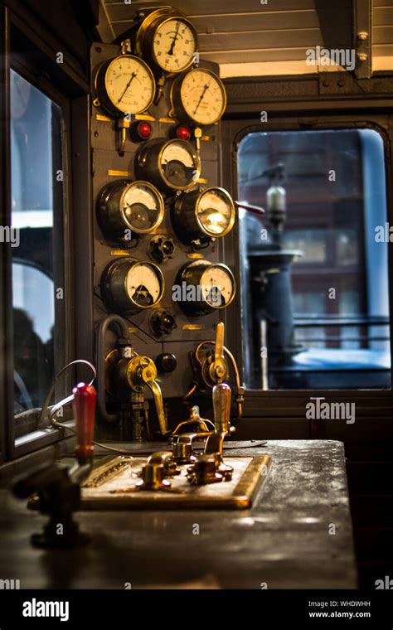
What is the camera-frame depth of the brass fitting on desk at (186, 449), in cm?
227.1
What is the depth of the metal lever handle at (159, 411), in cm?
295.9
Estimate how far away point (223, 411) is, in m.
2.332
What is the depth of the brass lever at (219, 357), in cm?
353.9
